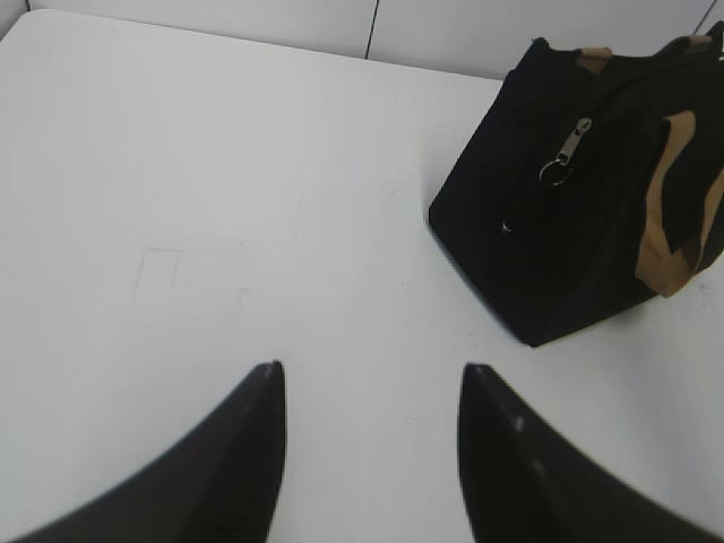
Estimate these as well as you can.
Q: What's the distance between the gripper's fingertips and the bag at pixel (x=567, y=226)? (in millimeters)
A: Something like 300 millimetres.
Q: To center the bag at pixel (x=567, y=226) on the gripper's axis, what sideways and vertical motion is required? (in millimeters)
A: It's 135 millimetres to the right and 43 millimetres down.
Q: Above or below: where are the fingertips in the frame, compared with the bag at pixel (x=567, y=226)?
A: The fingertips appear below the bag at pixel (x=567, y=226) in the frame.
